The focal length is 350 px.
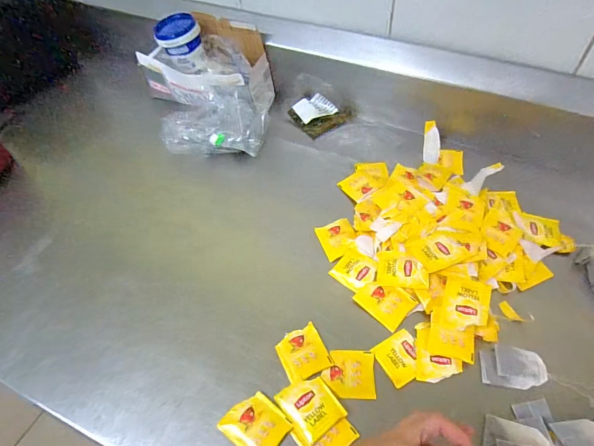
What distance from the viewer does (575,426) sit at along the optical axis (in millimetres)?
347

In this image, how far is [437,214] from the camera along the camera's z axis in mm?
535

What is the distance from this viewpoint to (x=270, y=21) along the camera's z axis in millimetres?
710

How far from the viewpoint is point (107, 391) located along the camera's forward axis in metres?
0.432

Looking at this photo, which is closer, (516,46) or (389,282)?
(389,282)

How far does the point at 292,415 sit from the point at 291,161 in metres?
0.437

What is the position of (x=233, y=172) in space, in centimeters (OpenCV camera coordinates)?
(-11.0, -8.9, 64.8)

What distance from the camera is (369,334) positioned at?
0.480m

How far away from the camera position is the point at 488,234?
1.655ft

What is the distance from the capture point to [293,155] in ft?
2.230

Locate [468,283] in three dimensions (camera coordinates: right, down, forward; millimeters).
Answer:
(227, 80, 441)

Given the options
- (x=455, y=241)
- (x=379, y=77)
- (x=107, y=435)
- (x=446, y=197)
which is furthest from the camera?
(x=379, y=77)

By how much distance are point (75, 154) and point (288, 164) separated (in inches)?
19.37

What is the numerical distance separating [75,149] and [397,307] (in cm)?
77.1

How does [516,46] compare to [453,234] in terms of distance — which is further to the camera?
[516,46]

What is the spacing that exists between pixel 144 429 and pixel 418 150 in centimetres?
60.7

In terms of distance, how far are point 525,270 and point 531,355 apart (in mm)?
129

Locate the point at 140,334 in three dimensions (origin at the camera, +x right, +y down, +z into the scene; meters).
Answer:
(-0.206, 0.149, 0.475)

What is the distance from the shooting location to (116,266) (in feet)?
1.770

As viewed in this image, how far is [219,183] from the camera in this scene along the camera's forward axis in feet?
2.068

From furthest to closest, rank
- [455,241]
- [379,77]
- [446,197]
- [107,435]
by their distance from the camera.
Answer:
[379,77], [446,197], [455,241], [107,435]

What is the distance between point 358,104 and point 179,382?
0.590 m

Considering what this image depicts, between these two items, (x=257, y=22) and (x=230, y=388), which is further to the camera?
(x=257, y=22)
